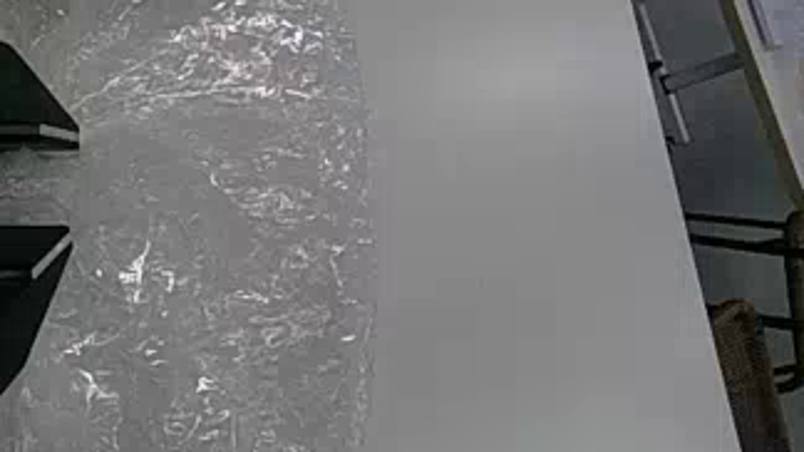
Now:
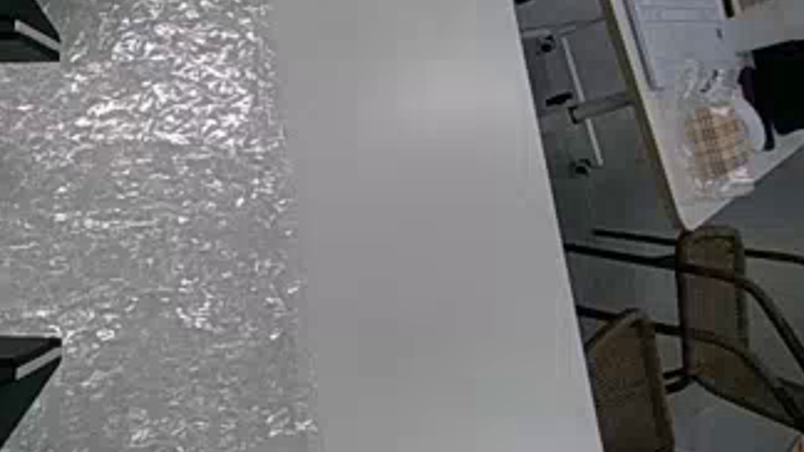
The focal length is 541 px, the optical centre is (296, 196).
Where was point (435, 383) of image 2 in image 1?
[544, 394]
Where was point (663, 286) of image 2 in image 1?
[769, 274]
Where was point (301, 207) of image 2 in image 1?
[382, 186]
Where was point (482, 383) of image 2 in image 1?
[599, 393]
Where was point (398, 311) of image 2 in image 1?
[498, 309]
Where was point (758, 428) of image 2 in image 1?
out of view
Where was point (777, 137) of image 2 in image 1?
out of view
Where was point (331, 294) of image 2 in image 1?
[420, 290]
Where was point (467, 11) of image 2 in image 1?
out of view
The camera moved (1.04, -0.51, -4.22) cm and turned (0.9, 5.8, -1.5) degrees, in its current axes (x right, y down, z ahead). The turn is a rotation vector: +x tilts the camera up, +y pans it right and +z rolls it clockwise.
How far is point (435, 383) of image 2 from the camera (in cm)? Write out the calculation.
Same point in image 1: (544, 394)
Lens distortion: small
With the camera's turn undone = (544, 394) rotated by (-0.9, -5.8, 1.5) degrees = (477, 401)
Disparity in x = 477 - 435 = 42 px
Pixels from centre = 477 - 296 = 181 px
Depth = (focal length · move right - pixels from centre · move ahead) / disparity = (541 · 1.04 - 181 · (-4.22)) / 42 = (562.64 - (-763.82)) / 42 = 1326.46 / 42 = 31.6 cm
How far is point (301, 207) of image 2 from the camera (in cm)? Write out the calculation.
Same point in image 1: (382, 186)
Lens distortion: small
With the camera's turn undone = (382, 186) rotated by (-0.9, -5.8, 1.5) degrees = (327, 196)
Disparity in x = 327 - 301 = 26 px
Pixels from centre = 327 - 296 = 31 px
Depth = (focal length · move right - pixels from centre · move ahead) / disparity = (541 · 1.04 - 31 · (-4.22)) / 26 = (562.64 - (-130.82)) / 26 = 693.46 / 26 = 26.7 cm
